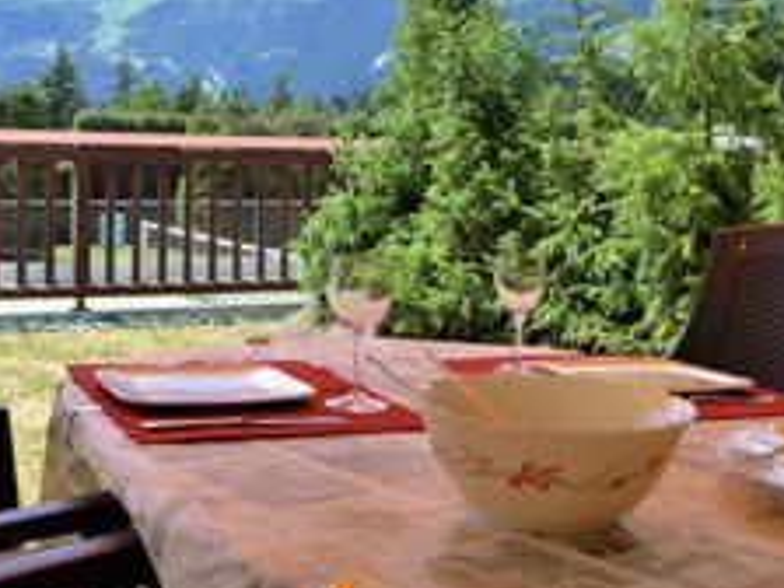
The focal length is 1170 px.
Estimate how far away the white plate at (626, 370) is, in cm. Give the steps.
Edges: (537, 362), (742, 393)
Physical span across the view ~ 31.6 cm
Apparent span = sqrt((742 - 537)**2 + (393 - 362)**2) = 207 px
Distance from the camera = focal length * physical span / apparent span = 1170 * 31.6 / 207 = 178.6 cm
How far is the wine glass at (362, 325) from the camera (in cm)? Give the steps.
Edges: (351, 257), (351, 413)
Physical span across the view ~ 21.3 cm
Apparent span = 413 - 257 = 156 px
Distance from the camera = focal length * physical span / apparent span = 1170 * 21.3 / 156 = 159.8 cm
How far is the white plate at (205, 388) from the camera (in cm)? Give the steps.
Edges: (105, 389), (309, 384)
Physical span across the view ~ 28.1 cm
Apparent span = sqrt((309 - 105)**2 + (389 - 384)**2) = 204 px
Distance from the camera = focal length * physical span / apparent span = 1170 * 28.1 / 204 = 161.2 cm
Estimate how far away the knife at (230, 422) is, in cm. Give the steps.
Edges: (138, 424), (347, 420)
Physical span across the view ~ 25.7 cm
Apparent span = sqrt((347 - 138)**2 + (424 - 420)**2) = 209 px
Distance from the camera = focal length * physical span / apparent span = 1170 * 25.7 / 209 = 143.9 cm
